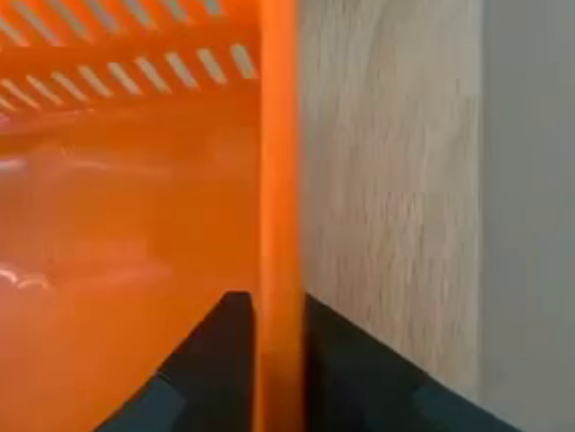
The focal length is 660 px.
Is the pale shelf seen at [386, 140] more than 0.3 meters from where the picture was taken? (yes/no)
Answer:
No
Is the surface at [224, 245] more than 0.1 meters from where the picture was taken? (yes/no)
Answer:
Yes
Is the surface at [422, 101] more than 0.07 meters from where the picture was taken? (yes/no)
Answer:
Yes
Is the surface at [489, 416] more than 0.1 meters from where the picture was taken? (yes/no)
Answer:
No
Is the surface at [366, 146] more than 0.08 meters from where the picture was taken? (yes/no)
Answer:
Yes
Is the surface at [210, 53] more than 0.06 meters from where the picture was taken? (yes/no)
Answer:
Yes
